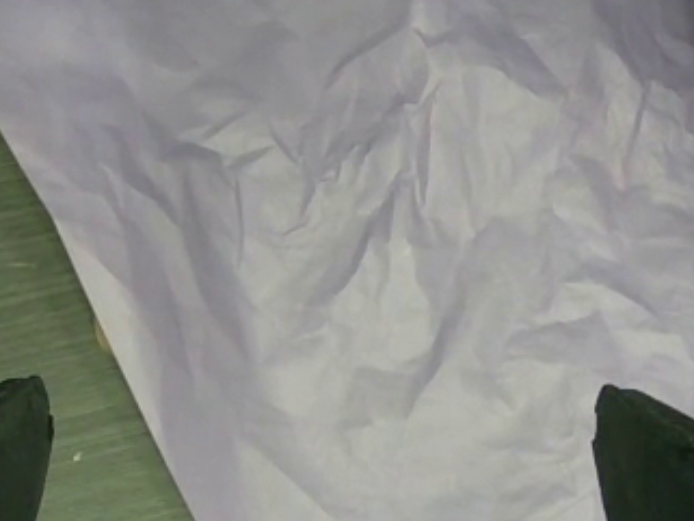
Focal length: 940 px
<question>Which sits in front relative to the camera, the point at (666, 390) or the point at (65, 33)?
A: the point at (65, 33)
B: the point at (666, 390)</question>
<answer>A</answer>
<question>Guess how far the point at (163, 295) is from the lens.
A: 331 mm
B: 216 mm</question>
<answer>A</answer>
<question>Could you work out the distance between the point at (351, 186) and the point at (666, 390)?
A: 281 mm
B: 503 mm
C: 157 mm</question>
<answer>C</answer>
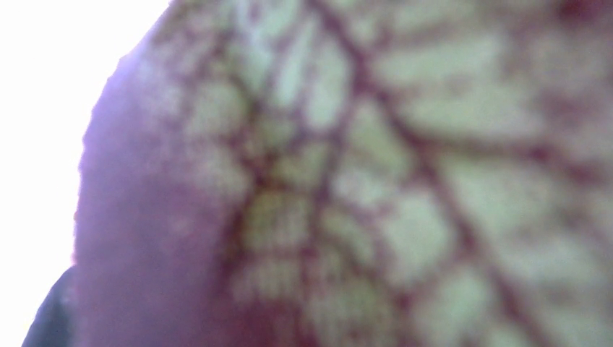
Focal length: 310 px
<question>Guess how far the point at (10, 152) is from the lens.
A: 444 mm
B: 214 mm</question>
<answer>A</answer>
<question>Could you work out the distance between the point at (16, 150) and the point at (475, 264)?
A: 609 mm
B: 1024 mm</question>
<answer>A</answer>
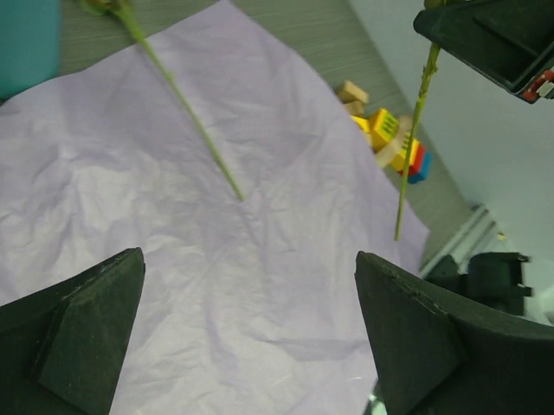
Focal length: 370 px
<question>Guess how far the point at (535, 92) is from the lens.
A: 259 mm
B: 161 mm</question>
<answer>A</answer>
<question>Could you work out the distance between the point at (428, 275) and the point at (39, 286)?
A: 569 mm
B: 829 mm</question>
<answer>A</answer>
